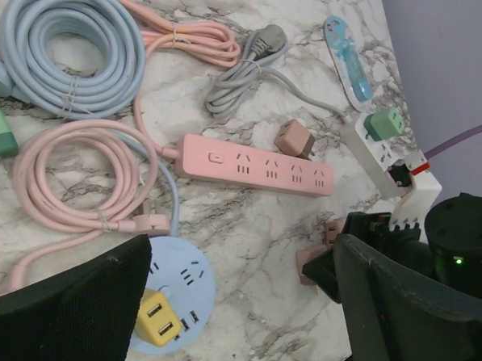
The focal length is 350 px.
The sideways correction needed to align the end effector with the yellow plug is 2.9 in to the left.
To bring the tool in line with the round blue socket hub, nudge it left.
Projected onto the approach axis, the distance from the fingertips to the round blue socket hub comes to 3.1 in.
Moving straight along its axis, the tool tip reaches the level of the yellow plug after 0.7 in.
